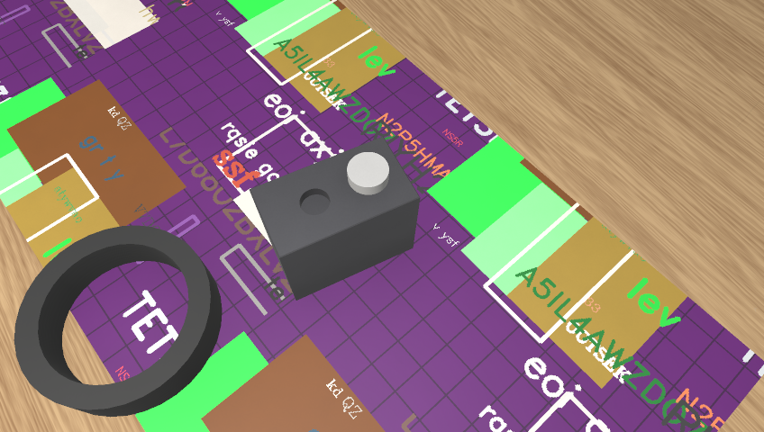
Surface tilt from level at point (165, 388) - 89 deg
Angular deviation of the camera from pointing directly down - 28 deg
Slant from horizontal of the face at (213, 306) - 88 deg
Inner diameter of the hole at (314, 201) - 0.6 in
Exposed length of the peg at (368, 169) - 0.3 in
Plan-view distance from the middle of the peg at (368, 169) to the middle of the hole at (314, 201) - 1.2 in
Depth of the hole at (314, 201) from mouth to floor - 0.2 in
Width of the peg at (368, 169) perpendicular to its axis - 0.8 in
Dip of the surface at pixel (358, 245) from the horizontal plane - 90 deg
